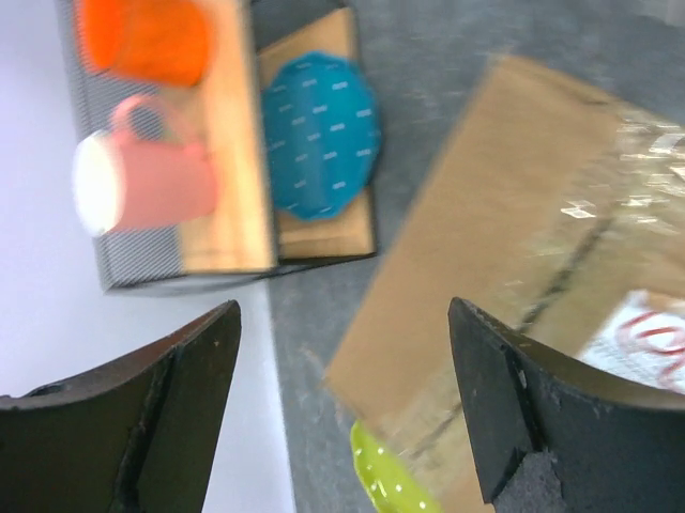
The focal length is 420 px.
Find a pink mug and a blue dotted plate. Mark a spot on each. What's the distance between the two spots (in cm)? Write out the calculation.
Pink mug: pixel (134, 182), depth ≈ 33.6 cm
Blue dotted plate: pixel (322, 130), depth ≈ 51.0 cm
Offset in the image plane ≈ 16.9 cm
Depth offset = 51.0 - 33.6 = 17.4 cm
Total distance = √(offset in the image plane² + depth offset²) = √(16.9² + 17.4²) = 24.3 cm
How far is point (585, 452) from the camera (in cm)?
6.2
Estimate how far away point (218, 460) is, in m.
0.601
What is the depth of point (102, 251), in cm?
41.8
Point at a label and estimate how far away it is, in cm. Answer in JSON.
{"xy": [638, 346], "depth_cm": 20.0}
